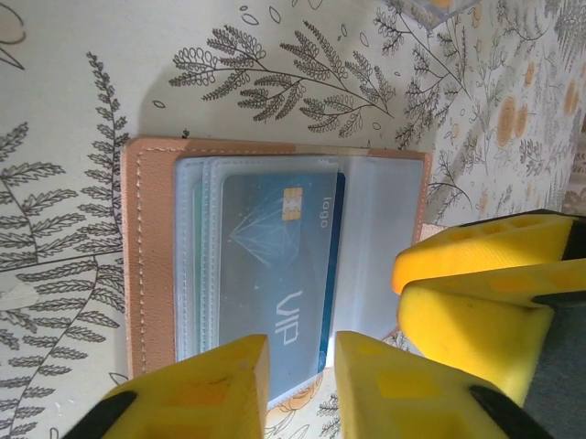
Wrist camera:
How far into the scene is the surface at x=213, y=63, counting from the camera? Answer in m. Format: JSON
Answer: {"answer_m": 0.102}
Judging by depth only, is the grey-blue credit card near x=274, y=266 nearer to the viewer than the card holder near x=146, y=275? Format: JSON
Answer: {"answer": false}
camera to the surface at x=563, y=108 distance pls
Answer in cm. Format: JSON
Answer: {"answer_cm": 41.6}
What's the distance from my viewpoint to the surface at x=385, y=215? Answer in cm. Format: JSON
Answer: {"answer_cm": 16.6}
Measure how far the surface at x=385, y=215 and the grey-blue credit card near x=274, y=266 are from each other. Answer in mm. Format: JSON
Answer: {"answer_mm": 69}
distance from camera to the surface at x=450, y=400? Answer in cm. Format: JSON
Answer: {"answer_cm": 6.0}
